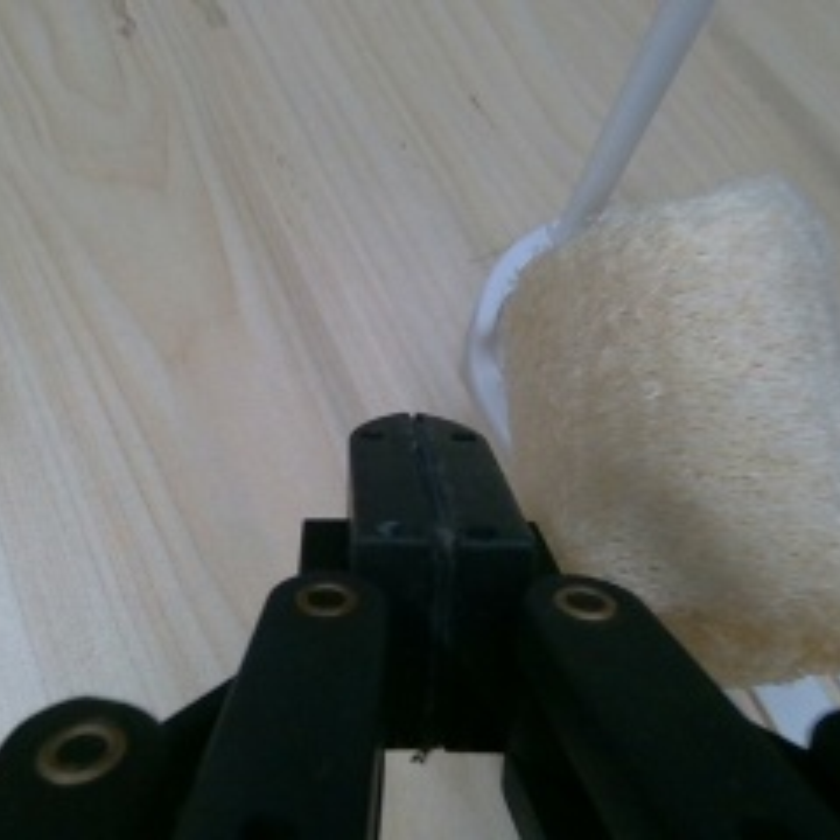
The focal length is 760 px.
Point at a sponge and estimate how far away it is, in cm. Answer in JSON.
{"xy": [708, 491], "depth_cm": 11.0}
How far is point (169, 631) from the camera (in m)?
0.161
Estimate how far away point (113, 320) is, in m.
0.189
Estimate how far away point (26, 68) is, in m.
0.221
